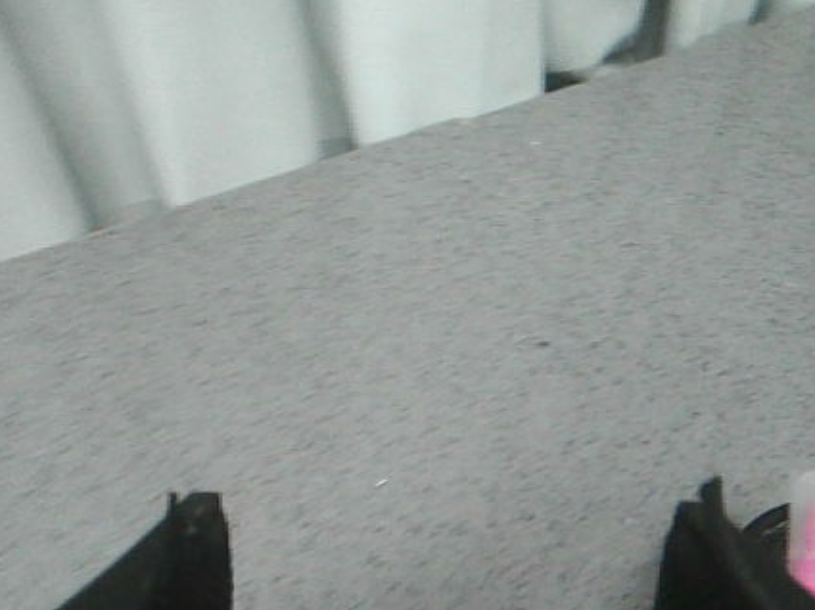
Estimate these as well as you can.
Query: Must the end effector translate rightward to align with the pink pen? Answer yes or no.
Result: yes
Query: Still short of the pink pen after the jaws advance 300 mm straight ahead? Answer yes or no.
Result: no
